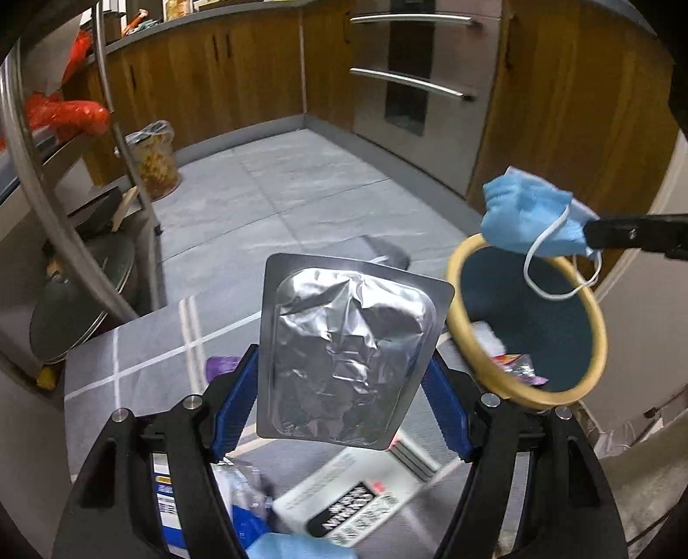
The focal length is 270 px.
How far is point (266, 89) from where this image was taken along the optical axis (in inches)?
42.13

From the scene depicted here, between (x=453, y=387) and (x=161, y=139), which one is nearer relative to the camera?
(x=453, y=387)

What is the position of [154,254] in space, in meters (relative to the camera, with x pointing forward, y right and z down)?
(0.563, -0.486, -0.065)

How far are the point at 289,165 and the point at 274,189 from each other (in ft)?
0.657

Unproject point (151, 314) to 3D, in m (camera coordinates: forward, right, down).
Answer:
(0.284, -0.251, 0.046)

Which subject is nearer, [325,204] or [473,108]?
[473,108]

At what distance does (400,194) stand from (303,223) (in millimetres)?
359

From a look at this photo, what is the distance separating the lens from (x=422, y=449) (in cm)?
18.5

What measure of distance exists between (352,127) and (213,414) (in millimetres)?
1149

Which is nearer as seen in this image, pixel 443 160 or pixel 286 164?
pixel 443 160

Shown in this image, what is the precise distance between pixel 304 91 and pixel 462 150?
102.1 cm

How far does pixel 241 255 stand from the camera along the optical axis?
2.238 feet

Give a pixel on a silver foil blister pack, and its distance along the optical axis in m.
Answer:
[342,358], 0.094 m

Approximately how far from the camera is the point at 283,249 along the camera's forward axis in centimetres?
69.7

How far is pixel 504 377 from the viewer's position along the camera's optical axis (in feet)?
0.680

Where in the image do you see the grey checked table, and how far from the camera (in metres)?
[137, 358], 0.244 metres

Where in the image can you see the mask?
[526, 213]

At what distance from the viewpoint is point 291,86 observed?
44.17 inches

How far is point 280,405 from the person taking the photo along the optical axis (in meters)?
0.101

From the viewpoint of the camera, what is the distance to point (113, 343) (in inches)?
9.87

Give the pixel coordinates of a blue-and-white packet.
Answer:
(168, 506)
